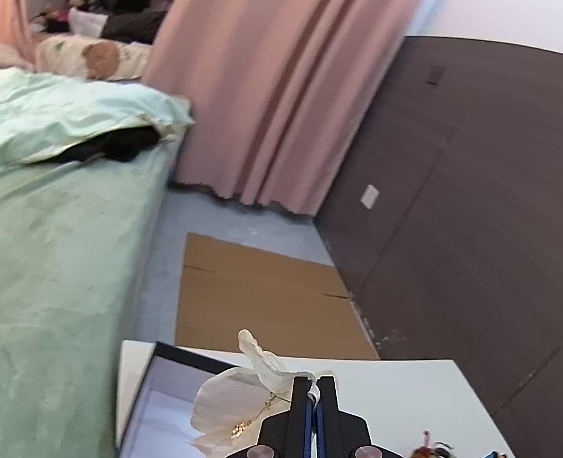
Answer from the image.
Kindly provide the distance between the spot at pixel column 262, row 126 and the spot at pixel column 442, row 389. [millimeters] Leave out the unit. 1388
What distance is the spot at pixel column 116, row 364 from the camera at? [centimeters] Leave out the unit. 27.0
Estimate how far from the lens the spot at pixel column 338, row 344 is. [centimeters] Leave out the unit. 106.5
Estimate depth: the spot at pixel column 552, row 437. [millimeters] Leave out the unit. 444
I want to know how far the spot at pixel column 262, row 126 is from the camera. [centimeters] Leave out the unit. 153.8
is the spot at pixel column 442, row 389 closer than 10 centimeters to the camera No
